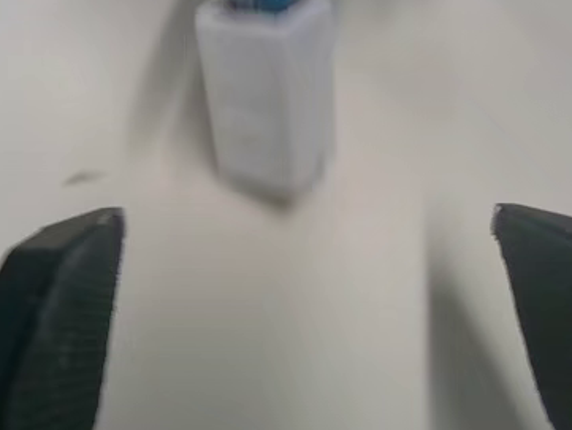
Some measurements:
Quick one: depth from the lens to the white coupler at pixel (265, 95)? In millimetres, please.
112mm, roughly.
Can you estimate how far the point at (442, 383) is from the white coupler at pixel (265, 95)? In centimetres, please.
Approximately 5.8cm.
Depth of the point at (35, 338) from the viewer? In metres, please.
It's 0.065m away.
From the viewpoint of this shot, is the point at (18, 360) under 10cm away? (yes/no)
yes
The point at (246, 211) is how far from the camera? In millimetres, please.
Depth: 128mm.
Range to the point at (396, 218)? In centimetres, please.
Approximately 12.9cm.
